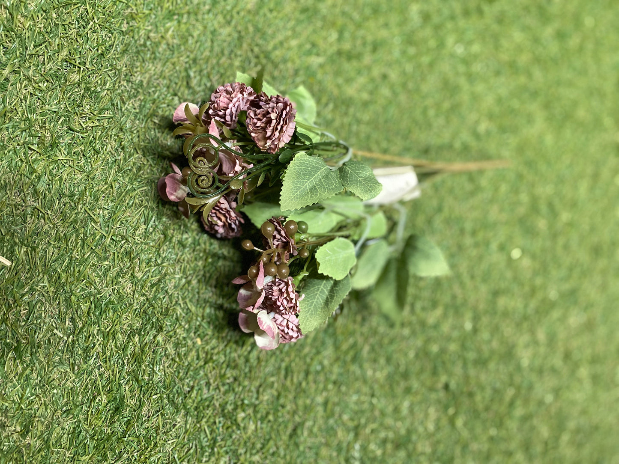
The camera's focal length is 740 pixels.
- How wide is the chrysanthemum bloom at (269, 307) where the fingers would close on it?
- 0.049 metres.
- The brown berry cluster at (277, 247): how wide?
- 0.041 metres.
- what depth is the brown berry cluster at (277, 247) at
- 0.432 metres.
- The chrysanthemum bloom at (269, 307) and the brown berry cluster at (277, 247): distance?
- 0.036 metres.
